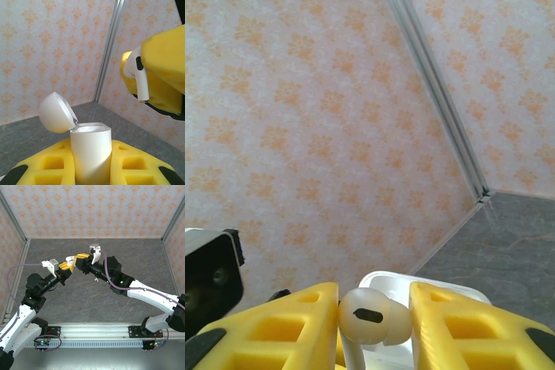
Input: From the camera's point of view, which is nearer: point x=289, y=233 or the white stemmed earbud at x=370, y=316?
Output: The white stemmed earbud at x=370, y=316.
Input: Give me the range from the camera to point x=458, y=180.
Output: 83.0 cm.
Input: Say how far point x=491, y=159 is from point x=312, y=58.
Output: 49.8 cm.
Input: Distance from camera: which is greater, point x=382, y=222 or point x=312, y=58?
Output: Point x=382, y=222.
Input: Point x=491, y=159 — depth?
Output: 77.1 cm.
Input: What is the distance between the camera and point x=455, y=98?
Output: 74.9 cm.
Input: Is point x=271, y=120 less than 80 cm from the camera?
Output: Yes.
